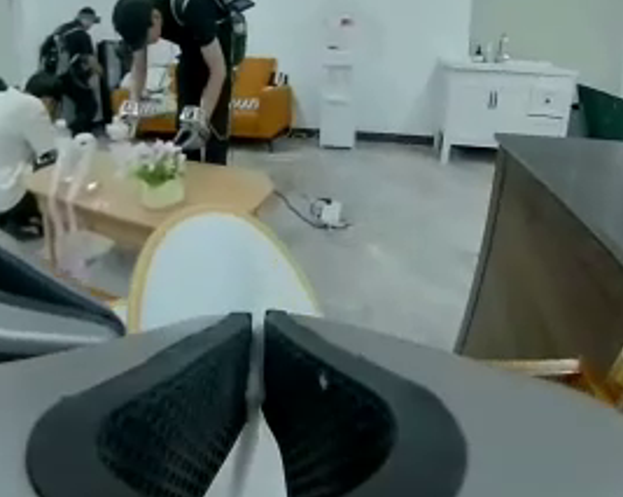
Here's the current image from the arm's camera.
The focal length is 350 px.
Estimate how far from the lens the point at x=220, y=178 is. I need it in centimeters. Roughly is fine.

Roughly 117 centimeters.

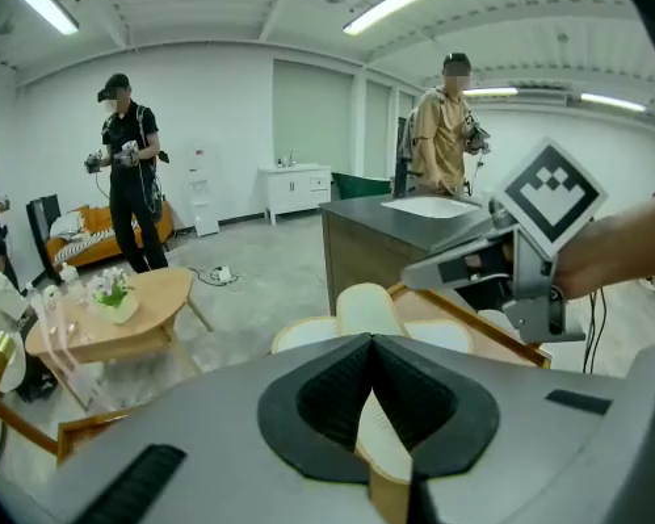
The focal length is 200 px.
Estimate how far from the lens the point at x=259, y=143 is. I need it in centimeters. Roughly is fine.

Roughly 264 centimeters.

